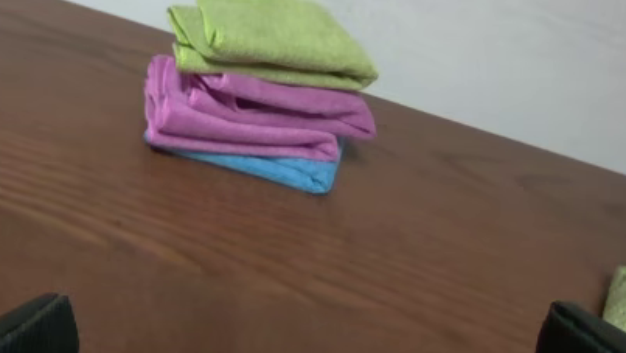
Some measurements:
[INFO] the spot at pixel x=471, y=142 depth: 59.4 cm
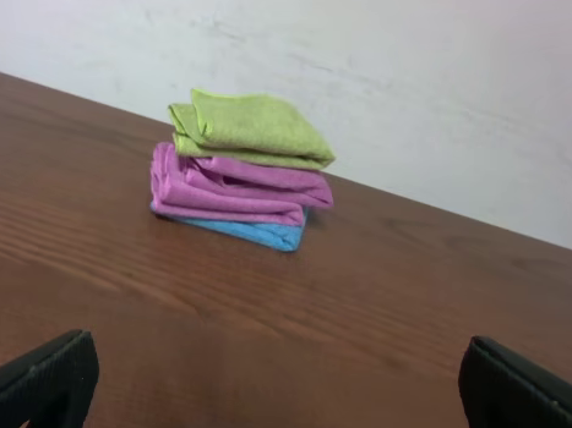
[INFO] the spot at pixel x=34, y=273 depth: 29.3 cm
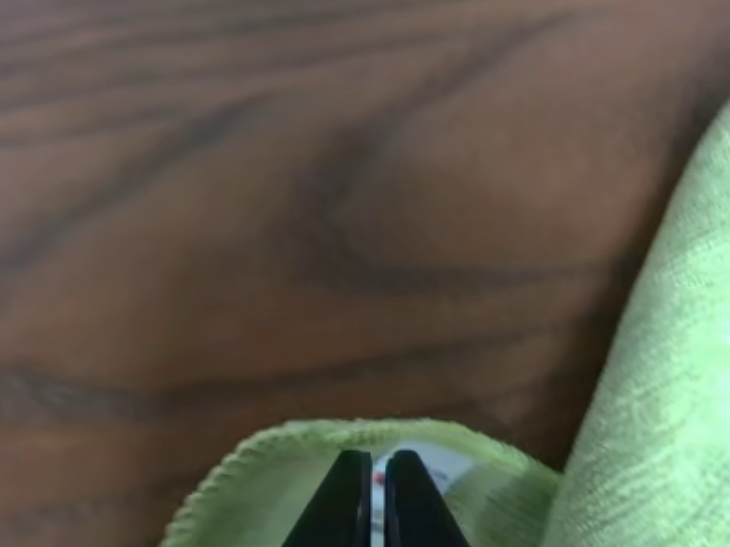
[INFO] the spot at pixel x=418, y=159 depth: 15.7 cm
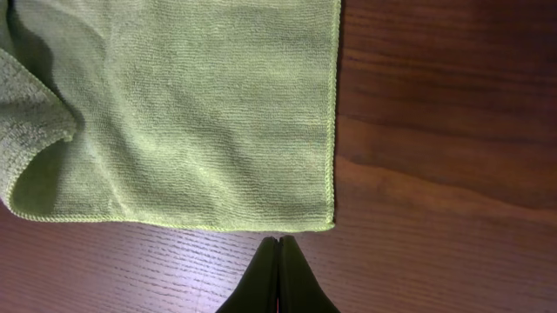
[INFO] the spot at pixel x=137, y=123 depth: 19.3 cm
